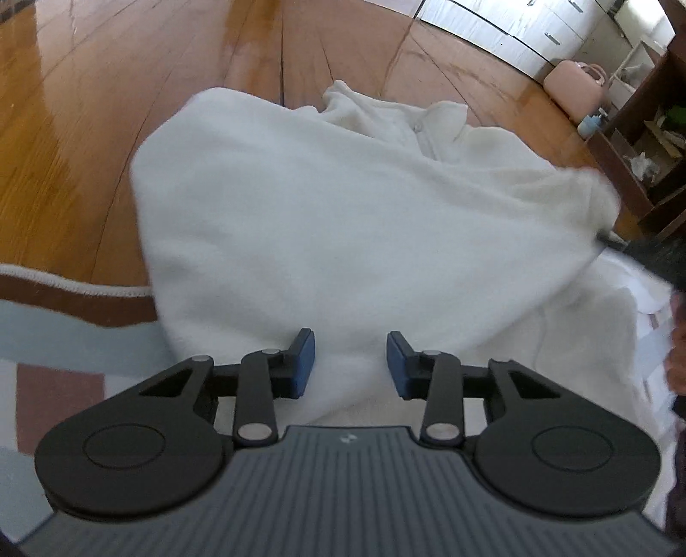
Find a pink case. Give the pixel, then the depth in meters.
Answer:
[574,86], 0.827 meters

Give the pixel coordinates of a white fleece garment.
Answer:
(343,222)

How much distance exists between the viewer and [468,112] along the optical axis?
49.0 centimetres

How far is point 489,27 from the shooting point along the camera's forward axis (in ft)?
2.667

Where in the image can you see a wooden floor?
[128, 107]

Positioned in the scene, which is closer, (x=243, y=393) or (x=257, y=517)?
(x=257, y=517)

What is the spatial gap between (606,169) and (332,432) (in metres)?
1.108

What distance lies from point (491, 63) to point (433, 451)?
121.8 cm

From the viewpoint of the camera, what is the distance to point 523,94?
78.3 cm

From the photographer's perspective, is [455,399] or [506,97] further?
[506,97]

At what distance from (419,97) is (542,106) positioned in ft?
2.370

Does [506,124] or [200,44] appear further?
[506,124]

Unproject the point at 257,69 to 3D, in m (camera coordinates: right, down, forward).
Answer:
(-0.122, -0.281, 0.350)

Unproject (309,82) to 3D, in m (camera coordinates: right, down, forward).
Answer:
(-0.051, -0.261, 0.366)

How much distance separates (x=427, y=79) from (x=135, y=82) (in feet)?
1.617

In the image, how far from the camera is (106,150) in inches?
8.73

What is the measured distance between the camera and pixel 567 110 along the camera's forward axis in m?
0.895

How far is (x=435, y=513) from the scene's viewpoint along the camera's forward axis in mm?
41

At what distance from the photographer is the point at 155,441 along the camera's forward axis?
0.174 ft

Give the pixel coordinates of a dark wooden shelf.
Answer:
[642,141]

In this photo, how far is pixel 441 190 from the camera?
9.04 inches

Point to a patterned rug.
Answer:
(51,342)
